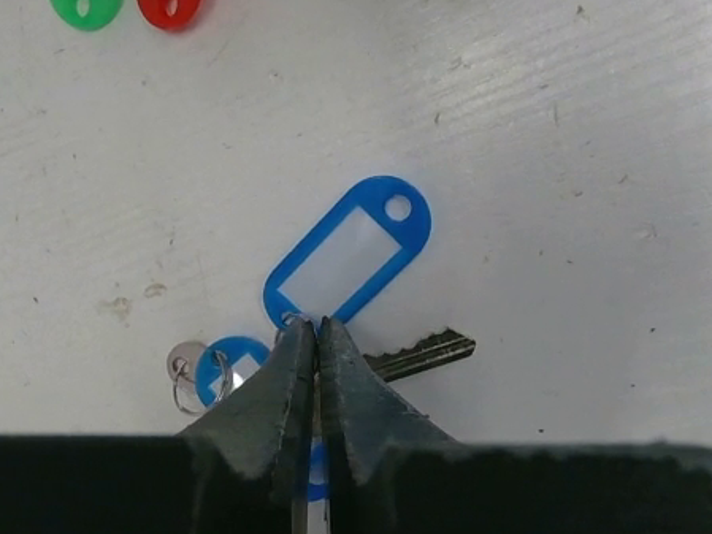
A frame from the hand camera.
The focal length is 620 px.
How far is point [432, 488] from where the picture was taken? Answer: 0.033m.
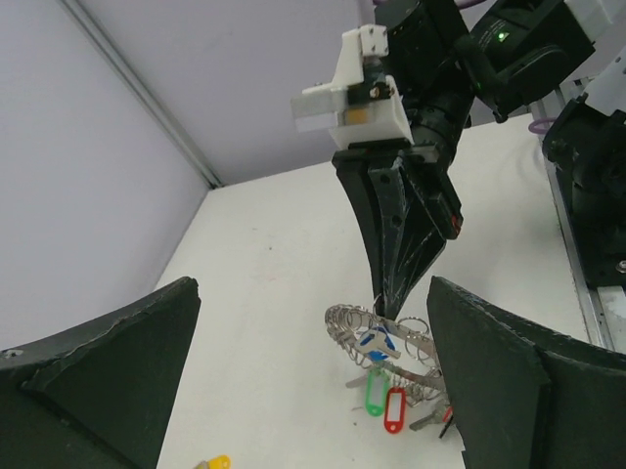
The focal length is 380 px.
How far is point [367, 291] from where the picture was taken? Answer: 0.528m.
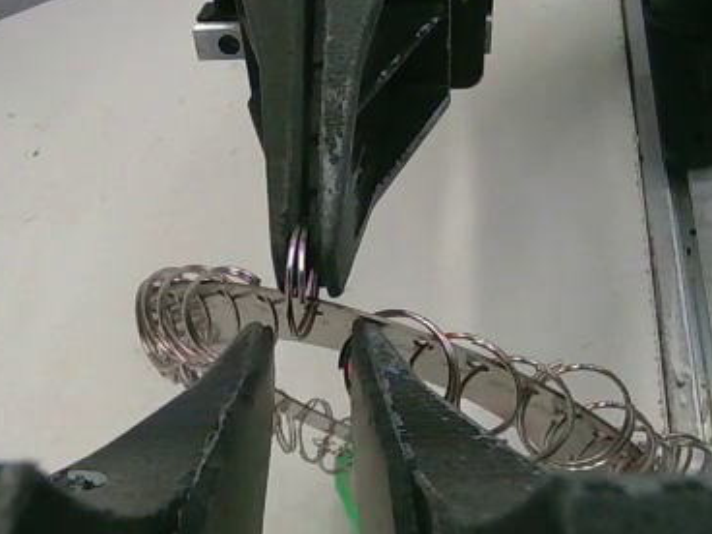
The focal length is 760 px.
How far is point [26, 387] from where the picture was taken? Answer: 0.449m.
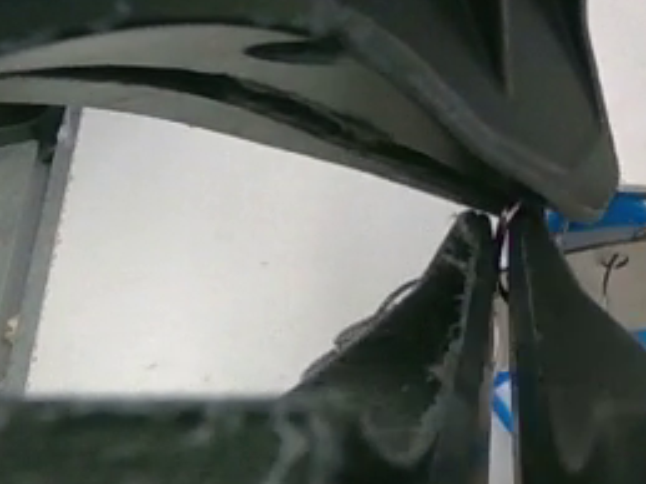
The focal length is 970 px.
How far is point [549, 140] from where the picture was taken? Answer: 0.128m.
